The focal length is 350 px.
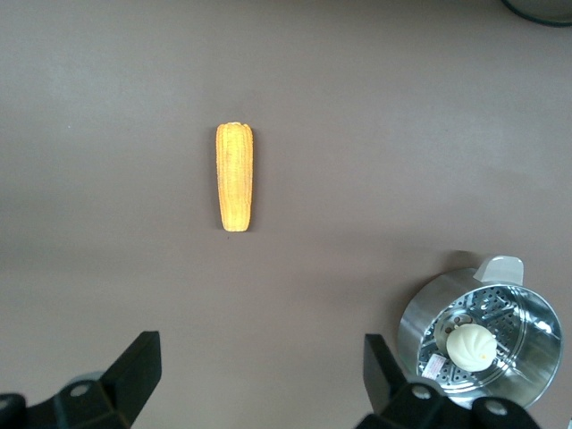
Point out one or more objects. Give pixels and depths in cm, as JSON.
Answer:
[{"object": "pale bun", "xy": [470, 347], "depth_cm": 55.9}]

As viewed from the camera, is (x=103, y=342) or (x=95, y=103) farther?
(x=103, y=342)

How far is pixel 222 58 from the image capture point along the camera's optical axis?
0.488 meters

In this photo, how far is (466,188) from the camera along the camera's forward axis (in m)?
0.556

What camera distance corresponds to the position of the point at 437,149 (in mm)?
539

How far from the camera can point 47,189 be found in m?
0.501

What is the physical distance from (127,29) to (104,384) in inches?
19.74

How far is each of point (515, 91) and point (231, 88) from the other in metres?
0.436

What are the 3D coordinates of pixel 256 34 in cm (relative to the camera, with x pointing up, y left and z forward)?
(25.7, 4.4, 48.6)

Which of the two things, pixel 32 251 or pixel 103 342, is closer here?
pixel 32 251

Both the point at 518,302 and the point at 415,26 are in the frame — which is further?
the point at 518,302

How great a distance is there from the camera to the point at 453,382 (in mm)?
614

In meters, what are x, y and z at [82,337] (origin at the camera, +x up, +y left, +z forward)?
(-0.194, 0.329, 0.548)

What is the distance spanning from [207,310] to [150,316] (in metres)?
0.091

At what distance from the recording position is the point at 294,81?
0.502m

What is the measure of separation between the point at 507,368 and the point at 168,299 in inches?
23.59

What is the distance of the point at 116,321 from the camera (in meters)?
0.548

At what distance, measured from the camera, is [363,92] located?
51.3 cm
